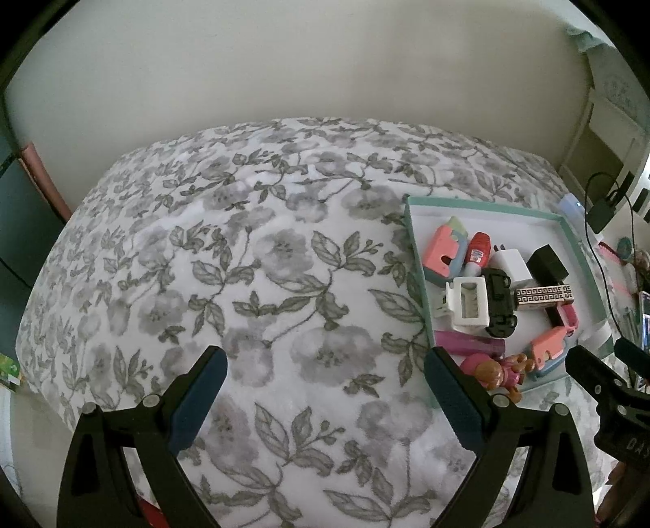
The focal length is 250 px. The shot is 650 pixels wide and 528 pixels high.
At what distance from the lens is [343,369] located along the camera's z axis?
20.9cm

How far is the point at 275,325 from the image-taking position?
0.234 m

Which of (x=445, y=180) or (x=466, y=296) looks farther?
(x=445, y=180)

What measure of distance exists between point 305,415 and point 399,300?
14.0 cm

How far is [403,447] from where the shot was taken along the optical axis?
16.7cm

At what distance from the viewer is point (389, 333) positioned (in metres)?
0.223

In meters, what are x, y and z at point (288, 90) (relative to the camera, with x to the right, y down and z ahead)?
(-0.080, -0.429, 0.445)

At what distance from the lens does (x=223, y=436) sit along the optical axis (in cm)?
17.8

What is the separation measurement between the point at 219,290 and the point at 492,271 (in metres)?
0.293

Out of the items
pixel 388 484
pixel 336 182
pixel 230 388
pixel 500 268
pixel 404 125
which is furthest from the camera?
pixel 404 125

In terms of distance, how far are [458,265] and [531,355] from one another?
0.436 feet

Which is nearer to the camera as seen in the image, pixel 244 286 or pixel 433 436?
pixel 433 436

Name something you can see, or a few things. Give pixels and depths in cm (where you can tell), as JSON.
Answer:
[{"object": "tray", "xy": [419, 248]}, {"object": "floral bedspread", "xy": [243, 284], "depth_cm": 26.0}]

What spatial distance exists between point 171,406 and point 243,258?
0.229 metres

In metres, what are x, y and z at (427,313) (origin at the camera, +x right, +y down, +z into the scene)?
(0.093, 0.031, 0.210)

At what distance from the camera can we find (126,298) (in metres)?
0.260

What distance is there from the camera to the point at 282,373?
0.687ft

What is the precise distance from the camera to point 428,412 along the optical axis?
181mm
